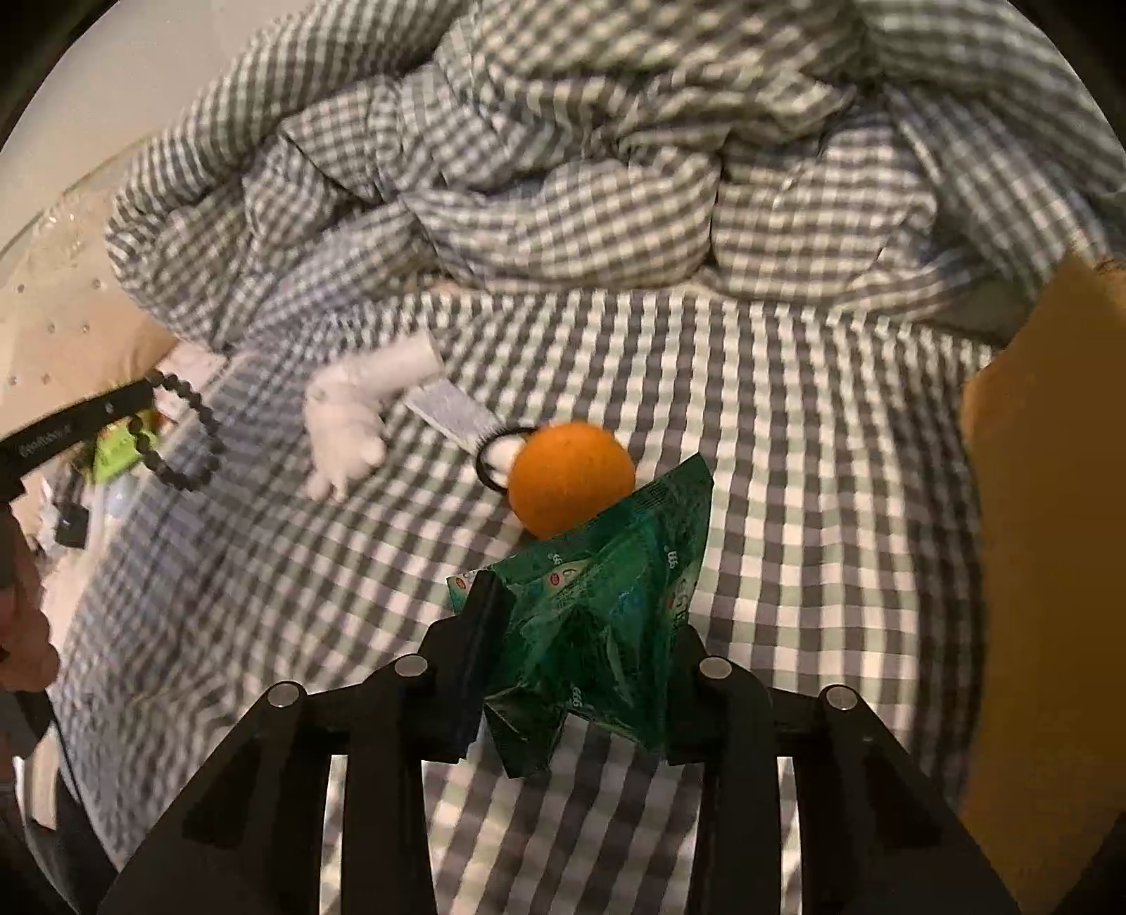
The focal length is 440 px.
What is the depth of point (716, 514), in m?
0.191
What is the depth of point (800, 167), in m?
0.217
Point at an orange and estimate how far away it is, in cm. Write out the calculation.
Location: (572, 471)
Edges: (511, 507), (617, 441)
Span in pixels = sqrt((617 - 511)^2 + (507 - 441)^2) = 125 px
True span: about 5.4 cm
Distance = focal length * true span / span in pixels = 440 * 5.4 / 125 = 19.0 cm
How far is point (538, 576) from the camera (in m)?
0.117
